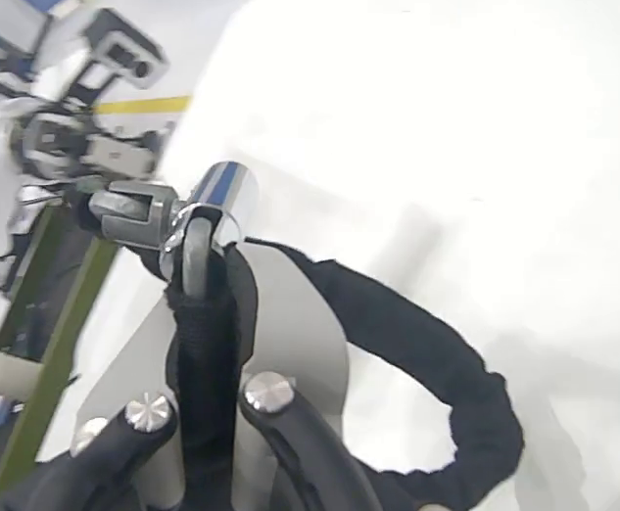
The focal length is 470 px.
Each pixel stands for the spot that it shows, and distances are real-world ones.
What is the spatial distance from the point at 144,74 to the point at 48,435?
660 mm

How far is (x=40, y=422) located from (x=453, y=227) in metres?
0.70

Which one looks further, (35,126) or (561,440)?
(35,126)

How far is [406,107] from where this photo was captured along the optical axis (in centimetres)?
42.8

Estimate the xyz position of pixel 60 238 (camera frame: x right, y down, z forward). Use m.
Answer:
(-0.545, -0.042, 0.961)

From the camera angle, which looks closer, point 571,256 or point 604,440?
point 604,440

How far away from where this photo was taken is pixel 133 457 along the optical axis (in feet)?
0.24

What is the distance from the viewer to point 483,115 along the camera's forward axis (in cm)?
37.9

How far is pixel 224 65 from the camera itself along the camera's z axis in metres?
0.67

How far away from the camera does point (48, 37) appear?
202.80 inches

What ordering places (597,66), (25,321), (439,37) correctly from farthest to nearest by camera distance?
1. (25,321)
2. (439,37)
3. (597,66)

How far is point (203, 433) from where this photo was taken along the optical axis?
0.347 feet

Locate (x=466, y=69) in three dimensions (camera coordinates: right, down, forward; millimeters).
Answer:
(121, -144, 406)

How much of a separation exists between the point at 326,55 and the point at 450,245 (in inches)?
11.10

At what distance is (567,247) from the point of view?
1.010 ft

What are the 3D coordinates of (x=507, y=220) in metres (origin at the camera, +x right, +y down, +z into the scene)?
(0.126, -0.022, 0.336)

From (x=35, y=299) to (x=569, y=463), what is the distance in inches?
38.33

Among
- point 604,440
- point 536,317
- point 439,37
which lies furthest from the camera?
point 439,37

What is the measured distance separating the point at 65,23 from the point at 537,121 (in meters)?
6.07

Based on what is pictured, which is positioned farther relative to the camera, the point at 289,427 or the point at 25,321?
the point at 25,321

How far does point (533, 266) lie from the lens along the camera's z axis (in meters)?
0.32

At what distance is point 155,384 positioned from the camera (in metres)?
0.09

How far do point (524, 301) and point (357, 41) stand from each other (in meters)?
0.32
